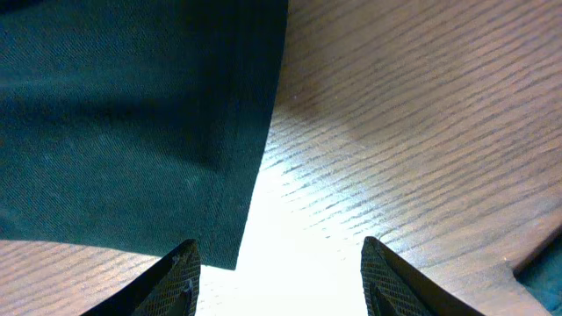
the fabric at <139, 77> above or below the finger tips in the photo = above
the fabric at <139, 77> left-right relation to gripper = left
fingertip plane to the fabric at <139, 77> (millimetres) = 52
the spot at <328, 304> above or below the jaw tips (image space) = below
